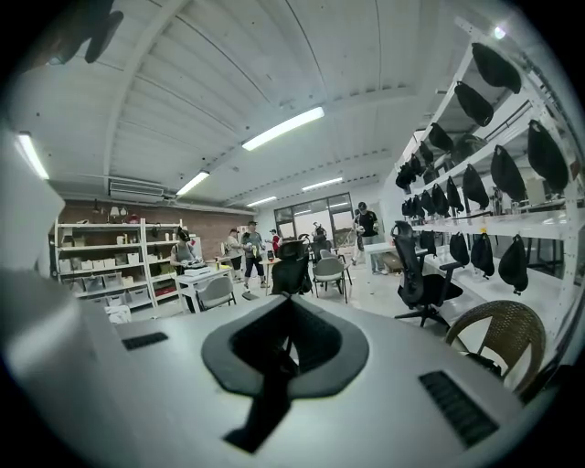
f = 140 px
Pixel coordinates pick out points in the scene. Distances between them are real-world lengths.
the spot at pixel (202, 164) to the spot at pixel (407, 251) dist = 3.6 m
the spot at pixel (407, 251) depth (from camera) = 1.0 m
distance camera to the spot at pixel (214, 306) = 1.5 m
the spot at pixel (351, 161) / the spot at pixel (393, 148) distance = 1.1 m
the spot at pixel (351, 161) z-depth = 3.2 m
